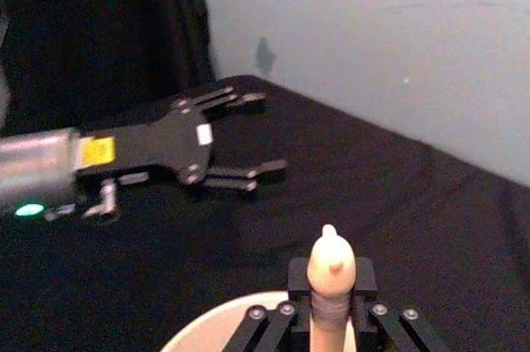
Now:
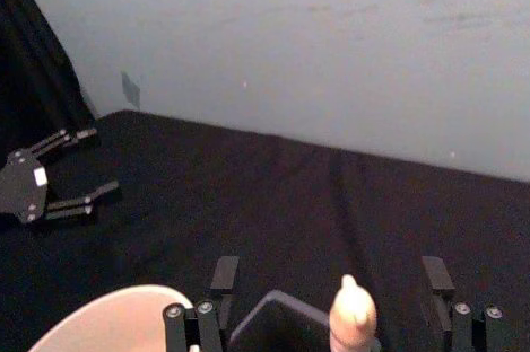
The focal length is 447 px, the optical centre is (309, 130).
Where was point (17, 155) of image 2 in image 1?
[181, 103]
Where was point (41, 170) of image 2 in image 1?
[205, 127]
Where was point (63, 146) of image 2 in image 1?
[228, 105]
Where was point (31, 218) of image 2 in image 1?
[191, 179]
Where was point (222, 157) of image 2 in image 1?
[362, 152]
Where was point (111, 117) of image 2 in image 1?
[236, 80]
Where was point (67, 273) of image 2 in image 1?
[190, 238]
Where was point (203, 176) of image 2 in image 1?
[341, 169]
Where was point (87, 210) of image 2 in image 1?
[250, 186]
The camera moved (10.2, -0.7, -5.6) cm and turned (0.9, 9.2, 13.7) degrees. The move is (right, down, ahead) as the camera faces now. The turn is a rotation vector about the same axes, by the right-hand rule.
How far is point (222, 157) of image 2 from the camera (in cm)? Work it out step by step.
Same point in image 1: (362, 152)
Lens distortion: small
Corrected for the turn = (362, 152) rotated by (-0.9, -9.2, -13.7) degrees = (295, 154)
Shift in x = 295 − 222 = 73 px
Pixels from centre = 295 − 309 = -14 px
Depth = (focal length × move right − pixels from centre × move ahead) / shift = (447 × 10.2 − (-14) × (-5.6)) / 73 = (4559.4 − 78.4) / 73 = 4481 / 73 = 61.4 cm
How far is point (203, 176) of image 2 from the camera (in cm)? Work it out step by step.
Same point in image 1: (341, 169)
Lens distortion: small
Corrected for the turn = (341, 169) rotated by (-0.9, -9.2, -13.7) degrees = (279, 176)
Shift in x = 279 − 203 = 76 px
Pixels from centre = 279 − 309 = -30 px
Depth = (focal length × move right − pixels from centre × move ahead) / shift = (447 × 10.2 − (-30) × (-5.6)) / 76 = (4559.4 − 168) / 76 = 4391.4 / 76 = 57.8 cm
